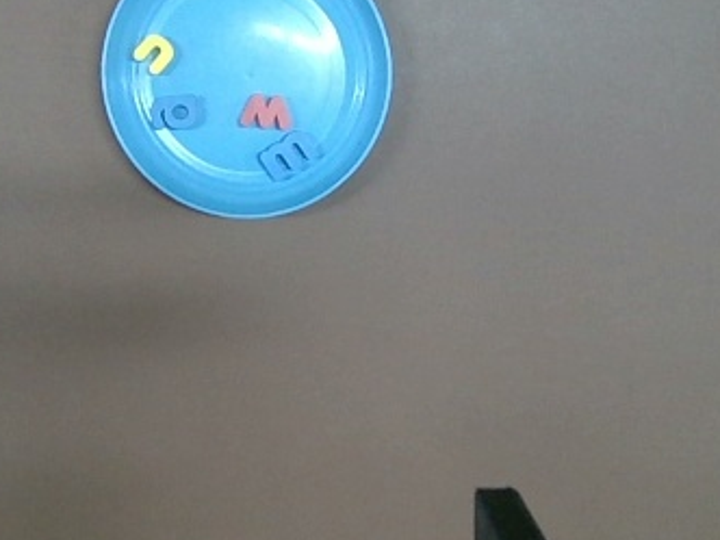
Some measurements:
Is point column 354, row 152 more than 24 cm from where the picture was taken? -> Yep.
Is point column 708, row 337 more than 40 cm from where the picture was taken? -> Yep.
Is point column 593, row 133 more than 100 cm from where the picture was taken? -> Nope.
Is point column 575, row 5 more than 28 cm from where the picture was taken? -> Yep.
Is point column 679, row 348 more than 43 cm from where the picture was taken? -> Yep.
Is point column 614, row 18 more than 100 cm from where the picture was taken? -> Nope.
